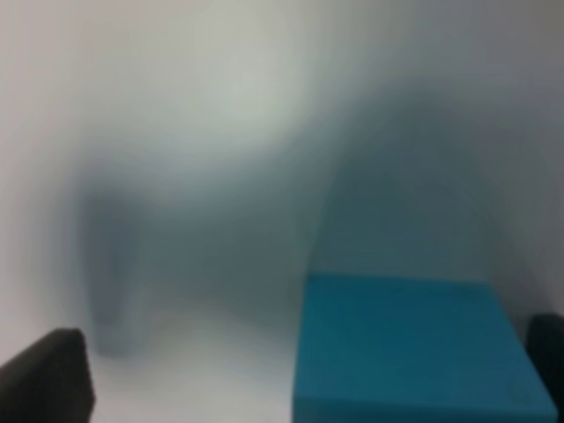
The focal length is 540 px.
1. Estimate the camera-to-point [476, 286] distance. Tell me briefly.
The z-distance from the camera to point [476, 286] is 12.8 centimeters.
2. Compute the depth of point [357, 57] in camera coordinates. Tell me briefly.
Point [357, 57] appears at a camera distance of 11.5 centimeters.
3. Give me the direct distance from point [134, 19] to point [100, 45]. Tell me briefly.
The actual distance between point [134, 19] and point [100, 45] is close to 1.0 centimeters.
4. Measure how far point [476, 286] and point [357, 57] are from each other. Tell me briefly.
In the real scene, point [476, 286] and point [357, 57] are separated by 6.0 centimeters, point to point.
